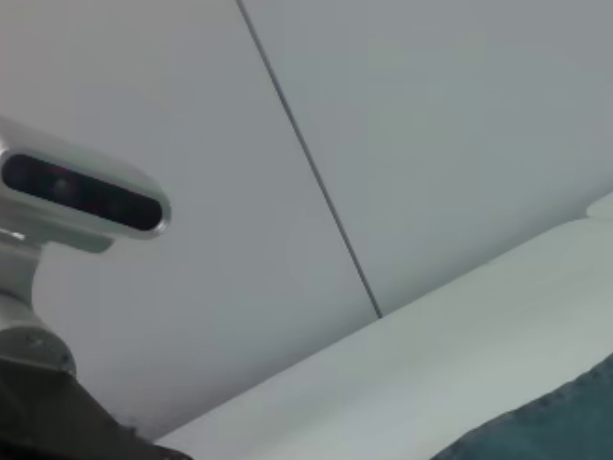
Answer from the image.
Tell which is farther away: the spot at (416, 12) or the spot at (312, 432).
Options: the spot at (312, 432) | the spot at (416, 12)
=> the spot at (416, 12)
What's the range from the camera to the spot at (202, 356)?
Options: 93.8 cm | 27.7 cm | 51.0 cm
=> 93.8 cm
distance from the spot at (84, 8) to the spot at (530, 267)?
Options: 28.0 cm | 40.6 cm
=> 40.6 cm
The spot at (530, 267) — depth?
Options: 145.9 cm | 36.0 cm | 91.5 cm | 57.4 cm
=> 91.5 cm
